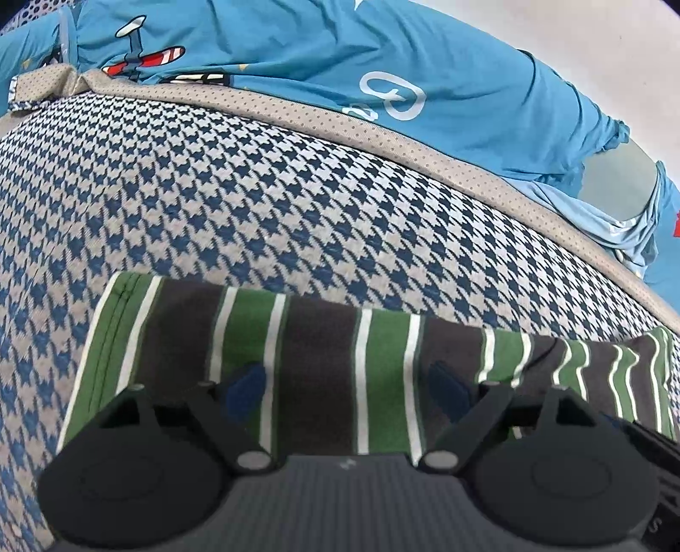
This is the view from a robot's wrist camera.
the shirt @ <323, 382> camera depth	16.0 centimeters
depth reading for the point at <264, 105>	28.7 centimeters
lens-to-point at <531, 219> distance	29.7 centimeters
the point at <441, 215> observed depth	26.3 centimeters
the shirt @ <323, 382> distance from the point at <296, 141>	23.0 centimeters
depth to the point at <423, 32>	23.9 centimeters
